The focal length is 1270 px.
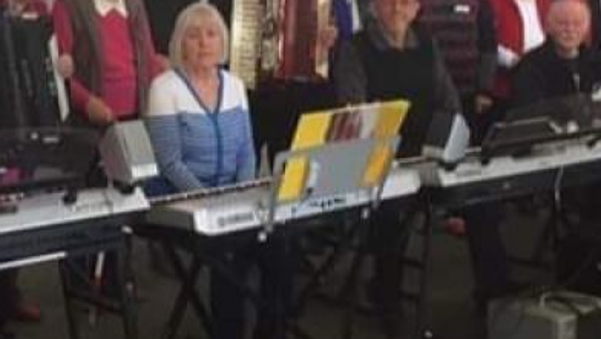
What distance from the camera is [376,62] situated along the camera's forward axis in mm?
4305

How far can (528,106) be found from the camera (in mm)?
4271

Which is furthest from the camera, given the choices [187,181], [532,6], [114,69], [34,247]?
[532,6]

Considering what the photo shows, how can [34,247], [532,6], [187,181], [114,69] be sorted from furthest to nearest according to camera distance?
[532,6], [114,69], [187,181], [34,247]

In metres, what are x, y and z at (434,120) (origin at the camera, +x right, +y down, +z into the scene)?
(0.40, -0.15, 3.83)

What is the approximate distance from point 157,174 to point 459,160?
994 mm

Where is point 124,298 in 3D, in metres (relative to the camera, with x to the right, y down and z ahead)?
(-0.44, 0.32, 3.18)

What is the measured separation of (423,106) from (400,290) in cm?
68

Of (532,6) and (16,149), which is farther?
(532,6)

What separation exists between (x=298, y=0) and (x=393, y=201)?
3.70 ft

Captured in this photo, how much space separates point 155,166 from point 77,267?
78 centimetres

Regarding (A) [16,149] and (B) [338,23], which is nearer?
(A) [16,149]

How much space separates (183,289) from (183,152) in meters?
0.43

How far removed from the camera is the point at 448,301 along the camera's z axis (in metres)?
4.86

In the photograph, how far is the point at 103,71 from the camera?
13.8 ft

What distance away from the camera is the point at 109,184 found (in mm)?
3172

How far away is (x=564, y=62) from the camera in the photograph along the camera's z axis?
184 inches

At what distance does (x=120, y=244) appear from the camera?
10.3 ft

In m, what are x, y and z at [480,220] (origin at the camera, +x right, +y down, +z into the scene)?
(0.63, 0.18, 4.56)

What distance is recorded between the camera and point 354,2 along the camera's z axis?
16.8ft

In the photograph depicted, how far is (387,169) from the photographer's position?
3.58 meters

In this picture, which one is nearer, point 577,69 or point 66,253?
point 66,253

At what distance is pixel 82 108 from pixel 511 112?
1.40m
